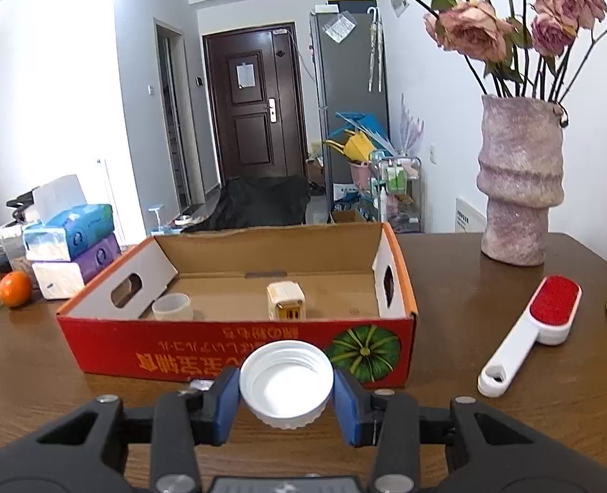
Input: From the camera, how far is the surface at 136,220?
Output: 273 cm
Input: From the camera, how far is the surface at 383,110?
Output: 283 cm
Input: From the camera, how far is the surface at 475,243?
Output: 57 cm
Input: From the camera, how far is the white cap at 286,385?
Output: 13 cm
